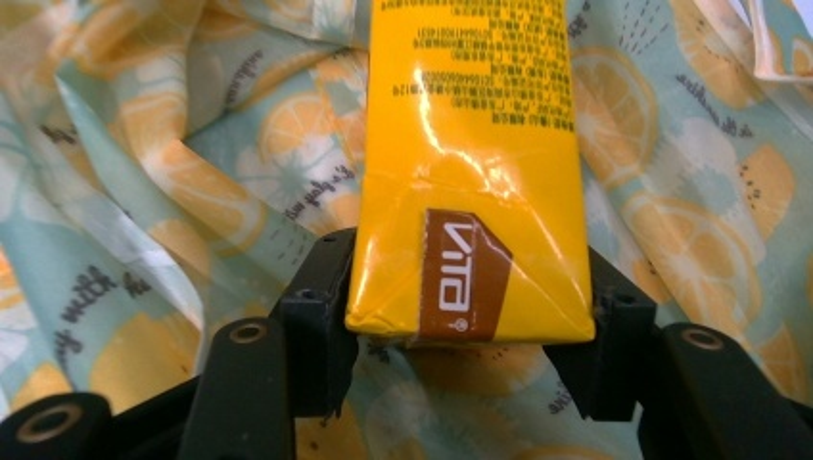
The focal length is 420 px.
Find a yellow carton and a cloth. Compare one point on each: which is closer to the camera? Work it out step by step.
Yellow carton: pixel (472, 273), depth ≈ 6.2 cm
Cloth: pixel (181, 104), depth ≈ 10.2 cm
Depths: 6.2 < 10.2
Closer to the camera: yellow carton
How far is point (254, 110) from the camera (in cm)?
14.2
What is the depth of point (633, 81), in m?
0.13
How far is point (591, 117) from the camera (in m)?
0.14
